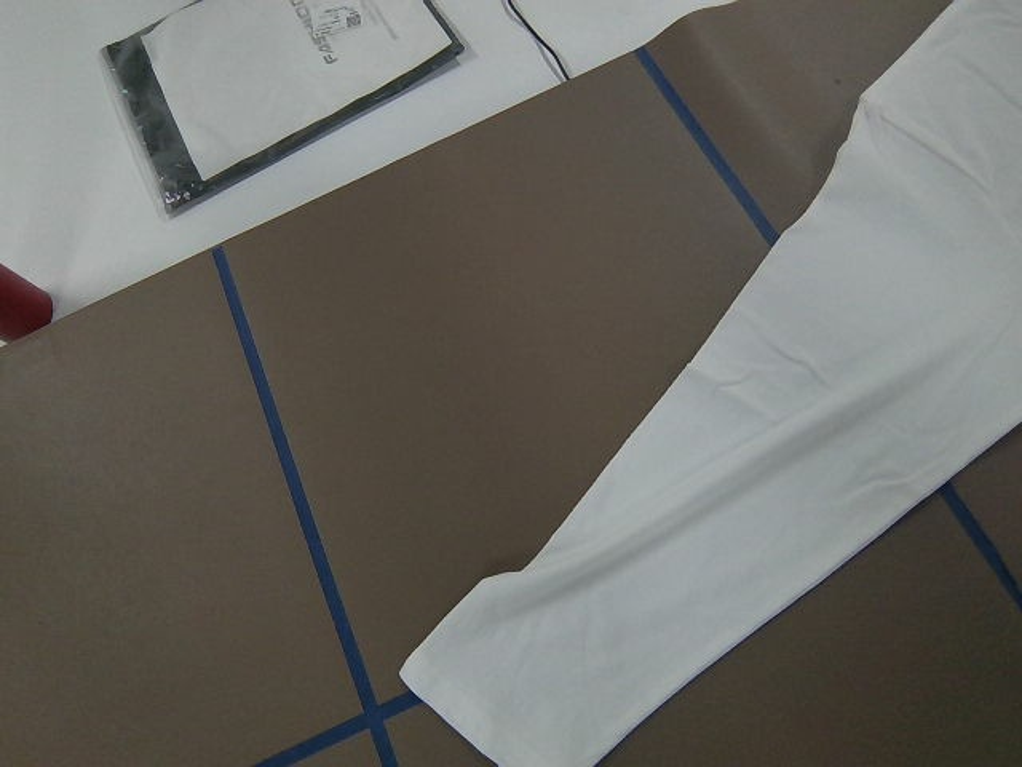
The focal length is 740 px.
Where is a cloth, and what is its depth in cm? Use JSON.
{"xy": [859, 371], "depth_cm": 51.7}
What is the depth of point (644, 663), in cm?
47.5
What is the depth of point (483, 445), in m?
0.539
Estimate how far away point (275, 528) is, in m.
0.540
